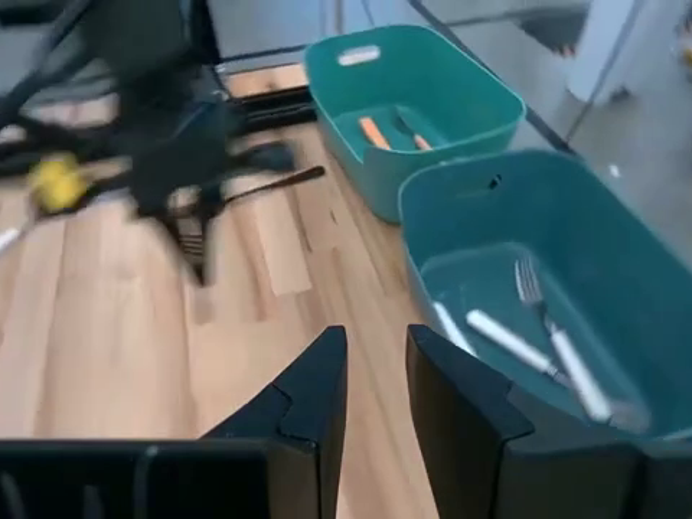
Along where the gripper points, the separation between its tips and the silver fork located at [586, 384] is 25.0cm.
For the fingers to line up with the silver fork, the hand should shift 20.9cm to the right.
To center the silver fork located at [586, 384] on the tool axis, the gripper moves 20.9cm to the right and 18.9cm down.
